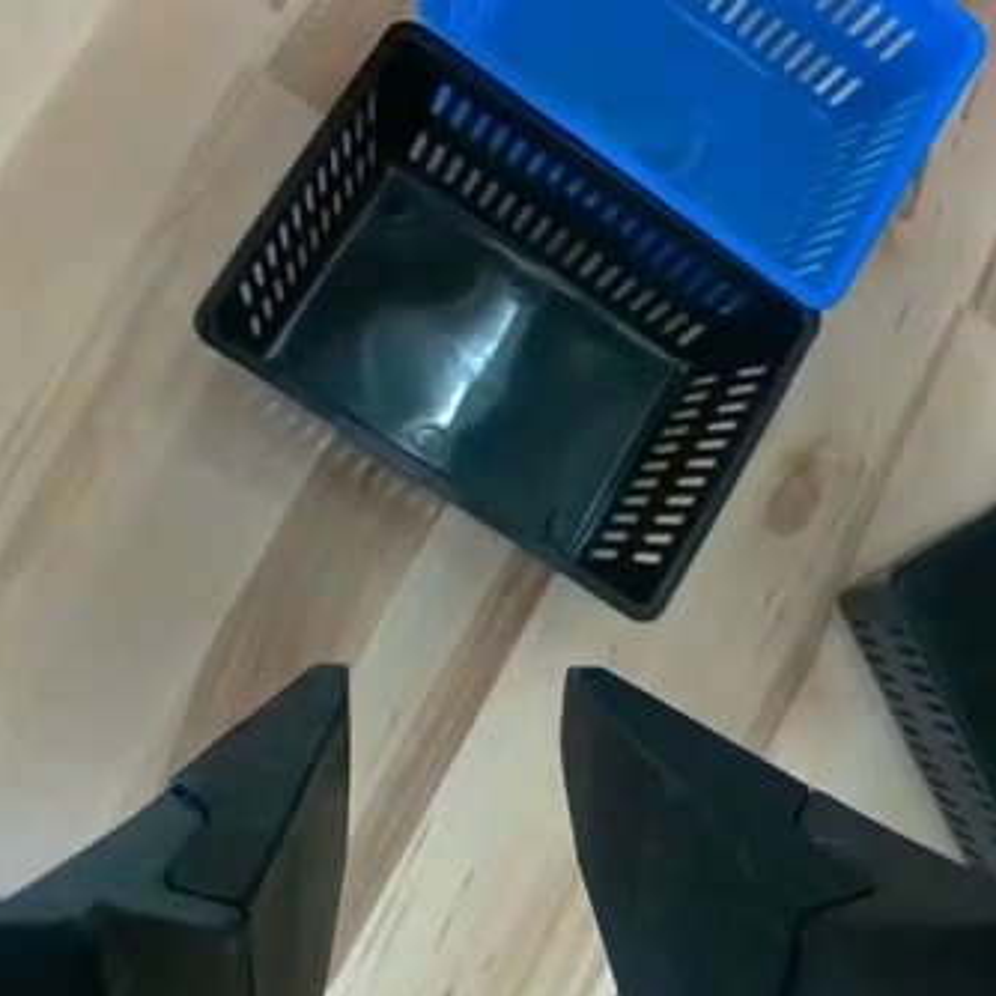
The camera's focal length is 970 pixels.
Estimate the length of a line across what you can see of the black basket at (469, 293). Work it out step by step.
True size ≈ 15.6 cm
Opposite edges: (293, 171), (740, 469)
Size in pixels = √((740 − 293)² + (469 − 171)²) = 537 px
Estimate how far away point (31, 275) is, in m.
0.310
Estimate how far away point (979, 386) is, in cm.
36.5
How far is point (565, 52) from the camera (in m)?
0.344
